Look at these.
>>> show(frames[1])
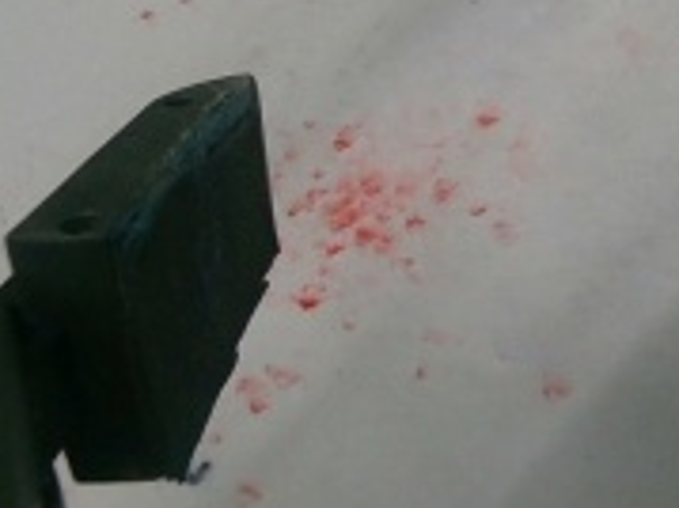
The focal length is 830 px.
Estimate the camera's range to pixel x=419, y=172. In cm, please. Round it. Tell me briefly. About 17 centimeters.
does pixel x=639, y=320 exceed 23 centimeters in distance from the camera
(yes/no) No.
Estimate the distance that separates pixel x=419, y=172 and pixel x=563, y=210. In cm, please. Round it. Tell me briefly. I'd say 3 centimeters.
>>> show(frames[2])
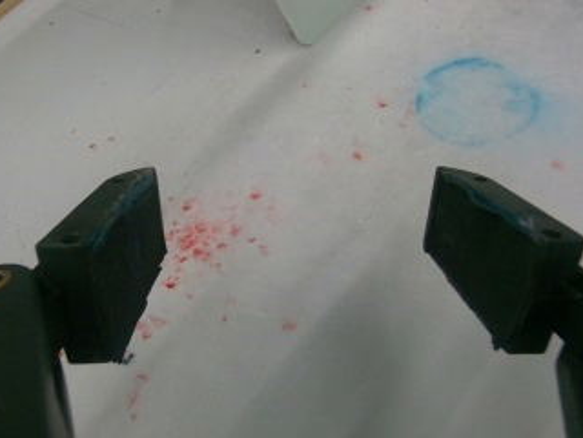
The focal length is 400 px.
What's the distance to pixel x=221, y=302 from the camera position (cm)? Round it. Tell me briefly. It's about 15 centimeters away.
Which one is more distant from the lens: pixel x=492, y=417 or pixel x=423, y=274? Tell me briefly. Pixel x=423, y=274 is deeper.
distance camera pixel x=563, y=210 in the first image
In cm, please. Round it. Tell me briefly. Approximately 15 centimeters.
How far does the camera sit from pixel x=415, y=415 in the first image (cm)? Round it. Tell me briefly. It's about 15 centimeters away.
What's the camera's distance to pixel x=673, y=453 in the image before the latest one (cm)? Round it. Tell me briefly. Looks like 12 centimeters.
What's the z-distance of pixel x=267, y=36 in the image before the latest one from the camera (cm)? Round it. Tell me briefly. Its depth is about 21 centimeters.
